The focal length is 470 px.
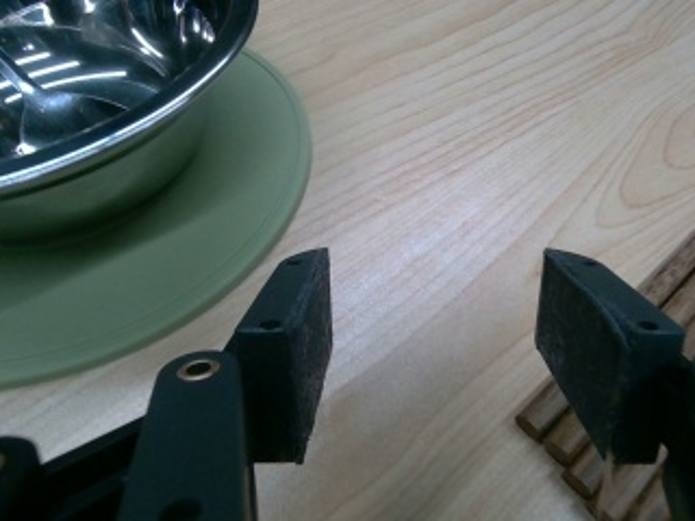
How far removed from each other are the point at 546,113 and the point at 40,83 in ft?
0.592

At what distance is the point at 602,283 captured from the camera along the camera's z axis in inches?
3.04

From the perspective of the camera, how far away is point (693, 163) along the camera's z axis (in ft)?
0.537

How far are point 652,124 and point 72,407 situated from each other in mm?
215

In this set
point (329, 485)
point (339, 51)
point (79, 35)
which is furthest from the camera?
point (339, 51)

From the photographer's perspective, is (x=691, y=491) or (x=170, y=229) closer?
(x=691, y=491)

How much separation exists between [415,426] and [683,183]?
0.431 ft

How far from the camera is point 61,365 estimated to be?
12.4cm

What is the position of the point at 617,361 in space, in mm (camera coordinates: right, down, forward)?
(40, 15, 65)

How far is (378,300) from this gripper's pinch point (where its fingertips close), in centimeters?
2.6

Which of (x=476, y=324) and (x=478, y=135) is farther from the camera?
(x=478, y=135)

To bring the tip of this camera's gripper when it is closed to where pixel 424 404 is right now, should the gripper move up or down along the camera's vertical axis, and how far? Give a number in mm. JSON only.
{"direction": "down", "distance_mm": 29}

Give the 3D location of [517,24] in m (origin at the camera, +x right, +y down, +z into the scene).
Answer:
(0.081, -0.112, 0.216)

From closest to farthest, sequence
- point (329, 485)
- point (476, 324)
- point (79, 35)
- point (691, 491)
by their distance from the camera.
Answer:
1. point (691, 491)
2. point (329, 485)
3. point (476, 324)
4. point (79, 35)

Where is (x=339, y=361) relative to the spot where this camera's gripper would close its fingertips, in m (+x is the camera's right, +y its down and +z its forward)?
(-0.021, 0.019, 0.014)

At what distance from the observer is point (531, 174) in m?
0.162

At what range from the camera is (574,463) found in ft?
0.345

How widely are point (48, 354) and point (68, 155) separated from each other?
57 millimetres

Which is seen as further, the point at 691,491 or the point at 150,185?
the point at 150,185

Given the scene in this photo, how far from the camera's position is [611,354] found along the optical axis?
2.65 inches

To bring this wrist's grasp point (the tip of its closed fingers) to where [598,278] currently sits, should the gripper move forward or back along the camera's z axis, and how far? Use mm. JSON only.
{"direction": "back", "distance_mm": 33}

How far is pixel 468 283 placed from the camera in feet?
0.453

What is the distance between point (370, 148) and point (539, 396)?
0.332 ft

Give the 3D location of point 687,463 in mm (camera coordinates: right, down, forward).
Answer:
(46, 27, 59)

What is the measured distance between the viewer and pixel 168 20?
0.158 m

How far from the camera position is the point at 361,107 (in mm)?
184
